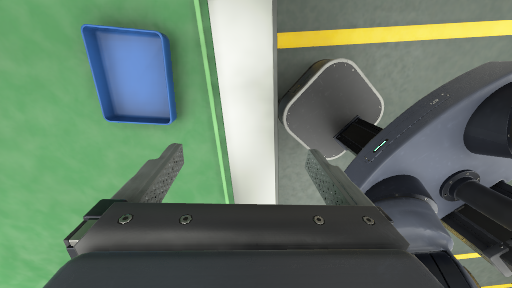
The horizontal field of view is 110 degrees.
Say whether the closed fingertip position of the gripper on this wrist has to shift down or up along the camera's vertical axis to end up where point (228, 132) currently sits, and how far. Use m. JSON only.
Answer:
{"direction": "up", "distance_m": 0.034}

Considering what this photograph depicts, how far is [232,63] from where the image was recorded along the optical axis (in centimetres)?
31.3

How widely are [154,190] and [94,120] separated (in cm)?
33.0

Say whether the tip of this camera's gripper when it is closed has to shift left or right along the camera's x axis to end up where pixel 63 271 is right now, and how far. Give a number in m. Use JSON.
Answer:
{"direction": "left", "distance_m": 0.042}

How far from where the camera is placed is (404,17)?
1.047 m

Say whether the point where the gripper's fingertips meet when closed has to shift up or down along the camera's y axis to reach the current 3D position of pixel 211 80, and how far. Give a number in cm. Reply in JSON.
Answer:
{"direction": "up", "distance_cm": 12.2}

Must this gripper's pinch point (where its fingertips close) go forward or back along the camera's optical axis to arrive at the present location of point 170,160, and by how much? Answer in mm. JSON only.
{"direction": "back", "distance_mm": 34}

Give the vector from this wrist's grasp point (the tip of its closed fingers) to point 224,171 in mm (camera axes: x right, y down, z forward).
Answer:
(-59, 48, 219)

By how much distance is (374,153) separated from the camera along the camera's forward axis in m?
0.429

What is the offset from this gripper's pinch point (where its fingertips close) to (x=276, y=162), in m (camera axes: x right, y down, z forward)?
(0.056, 0.032, 0.251)

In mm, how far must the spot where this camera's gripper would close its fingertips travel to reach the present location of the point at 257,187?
273

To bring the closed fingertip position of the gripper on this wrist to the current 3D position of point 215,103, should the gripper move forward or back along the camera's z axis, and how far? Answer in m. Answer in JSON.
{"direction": "forward", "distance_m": 0.166}

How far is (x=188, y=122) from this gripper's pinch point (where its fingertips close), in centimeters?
21.9

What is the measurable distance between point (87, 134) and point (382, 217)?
45.4 centimetres

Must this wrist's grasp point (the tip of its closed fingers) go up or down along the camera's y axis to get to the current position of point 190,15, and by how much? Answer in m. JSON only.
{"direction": "up", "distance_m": 0.207}

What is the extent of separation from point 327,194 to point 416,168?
1.398ft

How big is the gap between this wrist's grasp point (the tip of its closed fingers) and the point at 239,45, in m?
0.226

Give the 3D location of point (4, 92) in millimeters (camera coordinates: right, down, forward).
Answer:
(-419, -86, 300)

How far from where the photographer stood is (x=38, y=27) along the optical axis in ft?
0.880

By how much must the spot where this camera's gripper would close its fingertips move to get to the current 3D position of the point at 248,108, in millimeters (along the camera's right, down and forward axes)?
(-6, -79, 182)
